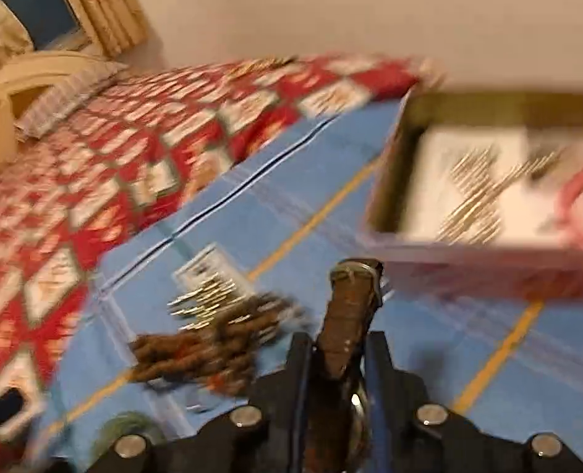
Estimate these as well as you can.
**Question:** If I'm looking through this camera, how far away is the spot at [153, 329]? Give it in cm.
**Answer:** 24.7 centimeters

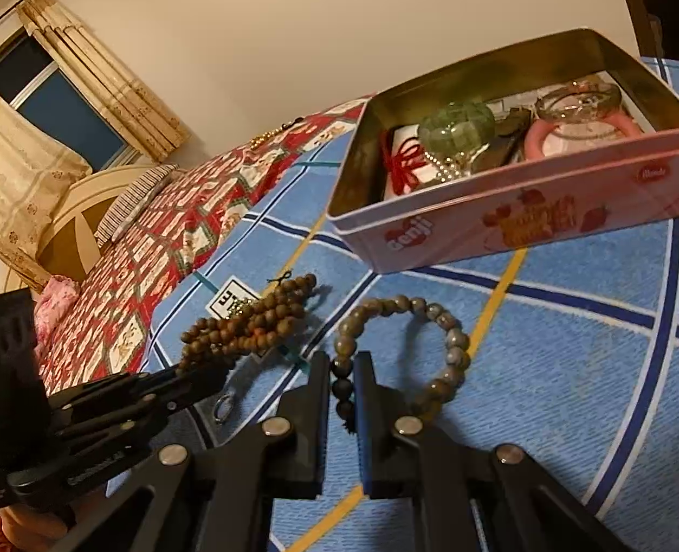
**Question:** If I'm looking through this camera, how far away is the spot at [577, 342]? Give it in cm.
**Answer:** 10.0 centimeters

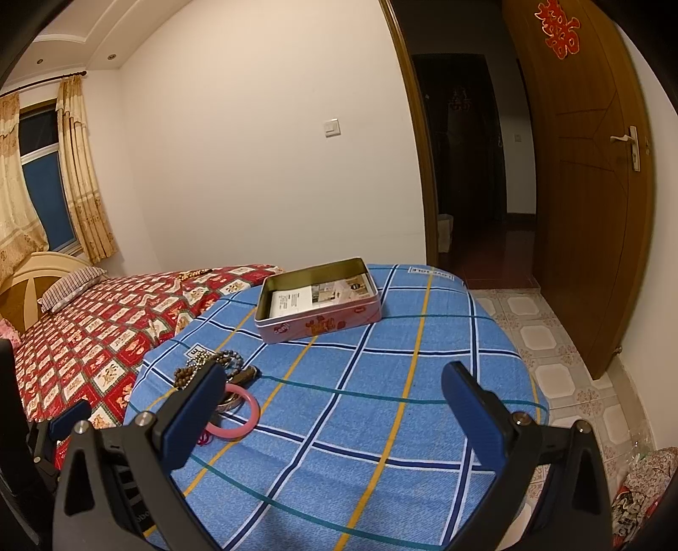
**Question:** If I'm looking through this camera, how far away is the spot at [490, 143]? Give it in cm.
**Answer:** 209.6 centimeters

